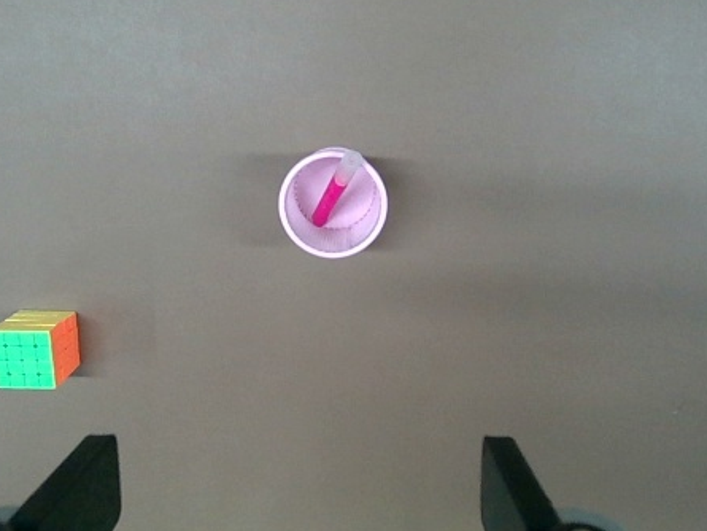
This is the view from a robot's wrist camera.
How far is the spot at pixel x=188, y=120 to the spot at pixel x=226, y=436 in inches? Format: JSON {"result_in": 13.2}
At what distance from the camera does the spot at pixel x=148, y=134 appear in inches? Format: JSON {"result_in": 23.3}
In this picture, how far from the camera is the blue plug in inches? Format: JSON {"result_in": null}
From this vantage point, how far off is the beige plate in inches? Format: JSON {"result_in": null}
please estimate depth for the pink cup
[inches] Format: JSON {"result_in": 21.9}
